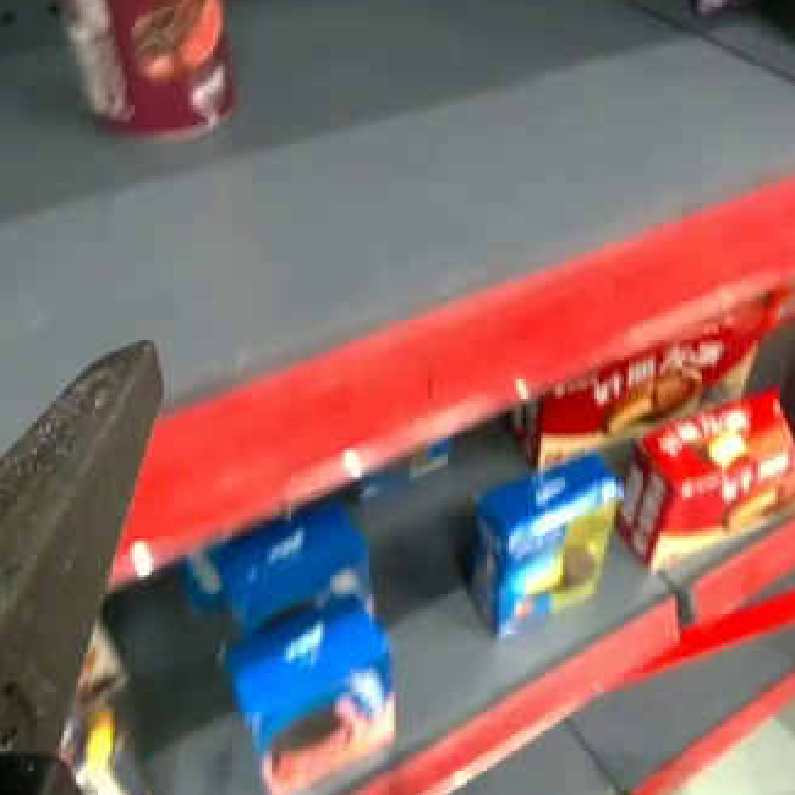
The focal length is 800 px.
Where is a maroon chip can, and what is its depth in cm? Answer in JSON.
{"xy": [145, 13], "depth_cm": 29.4}
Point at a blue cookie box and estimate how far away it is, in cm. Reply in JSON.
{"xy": [297, 563], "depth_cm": 49.4}
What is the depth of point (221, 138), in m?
0.33
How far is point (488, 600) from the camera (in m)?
0.59
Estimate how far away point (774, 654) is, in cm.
97.5
